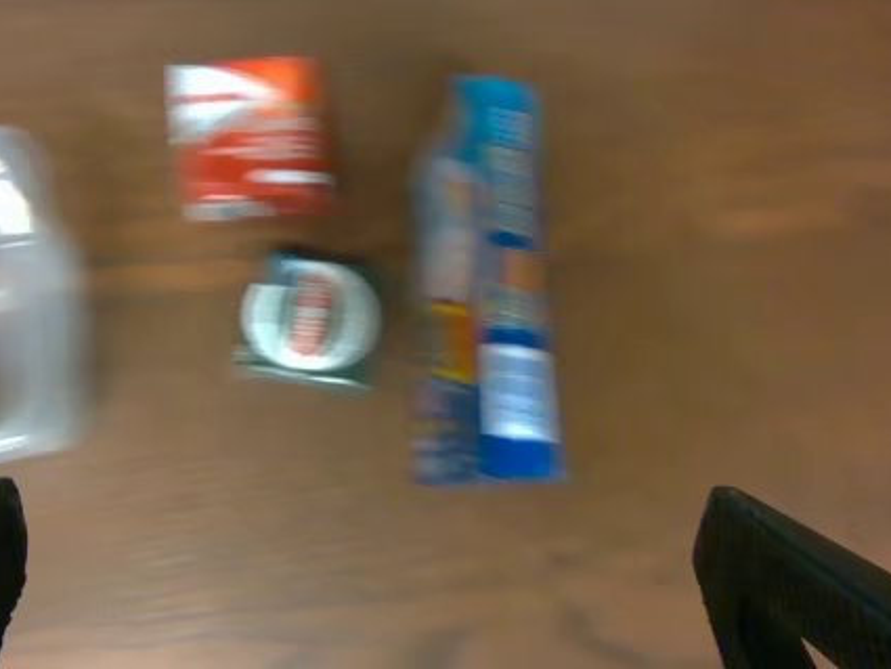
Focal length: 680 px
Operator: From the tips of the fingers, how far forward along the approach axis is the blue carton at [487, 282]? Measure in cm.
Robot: 17.3 cm
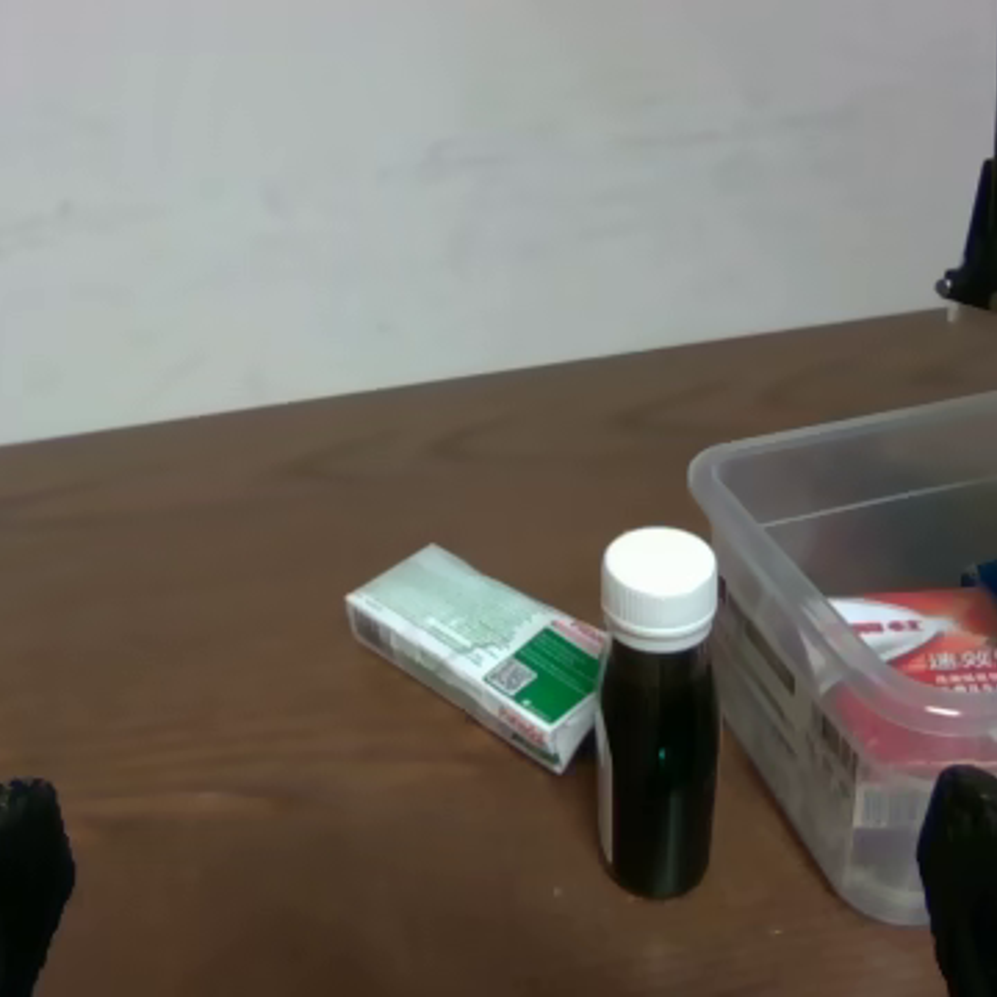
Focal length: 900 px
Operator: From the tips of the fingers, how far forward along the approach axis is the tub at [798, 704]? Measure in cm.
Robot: 13.3 cm
